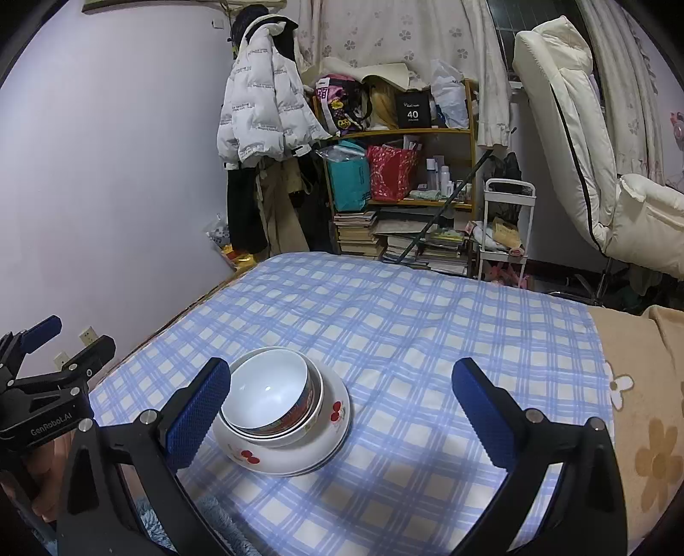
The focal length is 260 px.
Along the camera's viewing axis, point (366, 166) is 1.08 m out.
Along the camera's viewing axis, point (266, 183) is 1.17 m out.
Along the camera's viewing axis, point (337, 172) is 1.10 m out.
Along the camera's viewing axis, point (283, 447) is 0.28 m out.
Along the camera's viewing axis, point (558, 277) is 1.09 m out.
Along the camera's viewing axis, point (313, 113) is 1.00 m out.
